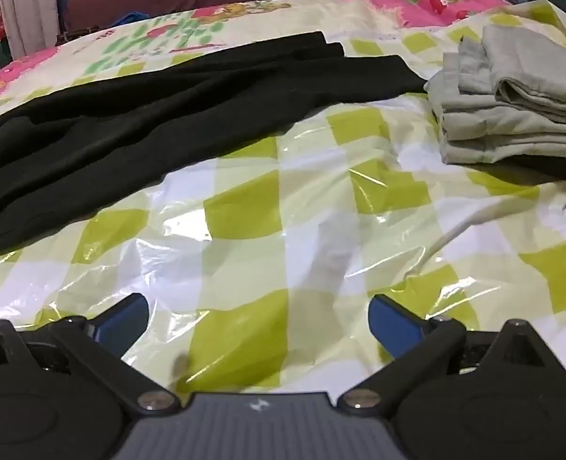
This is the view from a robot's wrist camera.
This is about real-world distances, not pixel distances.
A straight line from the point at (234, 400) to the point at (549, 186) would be 299 mm long.
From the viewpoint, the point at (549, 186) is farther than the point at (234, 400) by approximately 173 mm.
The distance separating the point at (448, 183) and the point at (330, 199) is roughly 86 mm.
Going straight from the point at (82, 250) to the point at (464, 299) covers 246 mm.
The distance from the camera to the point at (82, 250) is 219 mm.
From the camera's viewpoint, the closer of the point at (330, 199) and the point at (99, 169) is the point at (330, 199).
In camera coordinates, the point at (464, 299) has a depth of 169 mm.
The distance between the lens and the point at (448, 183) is 223 mm.
